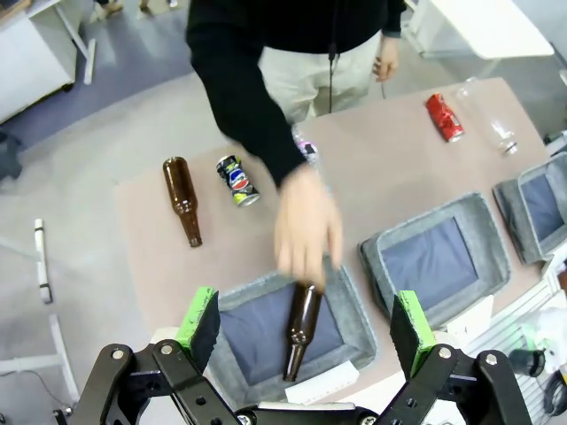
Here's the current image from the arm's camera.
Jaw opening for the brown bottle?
0.055 m
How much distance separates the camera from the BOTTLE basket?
0.575 m
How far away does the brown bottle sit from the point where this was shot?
0.625 m
